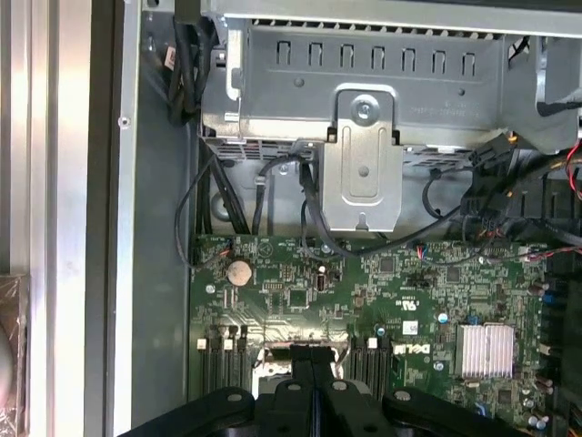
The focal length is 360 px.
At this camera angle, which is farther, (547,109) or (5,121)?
(5,121)

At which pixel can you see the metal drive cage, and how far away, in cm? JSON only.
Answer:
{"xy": [364, 137], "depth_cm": 21.9}

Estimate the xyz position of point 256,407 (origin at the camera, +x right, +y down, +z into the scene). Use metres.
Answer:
(-0.010, 0.055, 0.106)

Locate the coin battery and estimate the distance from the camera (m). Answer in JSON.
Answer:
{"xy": [238, 269], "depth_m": 0.293}

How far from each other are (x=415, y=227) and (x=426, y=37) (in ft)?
0.52

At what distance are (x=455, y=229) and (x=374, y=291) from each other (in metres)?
0.09

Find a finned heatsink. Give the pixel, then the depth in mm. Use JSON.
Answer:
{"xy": [488, 350], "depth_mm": 304}

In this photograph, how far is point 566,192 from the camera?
0.771 ft

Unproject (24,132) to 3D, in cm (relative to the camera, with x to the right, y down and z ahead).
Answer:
(-23.1, -7.8, 30.7)

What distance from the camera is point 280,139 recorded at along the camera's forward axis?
0.22 m

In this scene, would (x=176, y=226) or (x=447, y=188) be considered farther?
(x=447, y=188)

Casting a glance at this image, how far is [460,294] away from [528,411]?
124mm

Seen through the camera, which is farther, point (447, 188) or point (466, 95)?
point (447, 188)

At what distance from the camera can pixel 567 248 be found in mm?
276

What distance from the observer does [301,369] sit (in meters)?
0.13

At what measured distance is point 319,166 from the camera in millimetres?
229

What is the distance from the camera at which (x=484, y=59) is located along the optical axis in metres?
0.22

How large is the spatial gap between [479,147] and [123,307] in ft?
0.69

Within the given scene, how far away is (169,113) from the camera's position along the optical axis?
0.734 ft

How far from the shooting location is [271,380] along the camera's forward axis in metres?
0.30
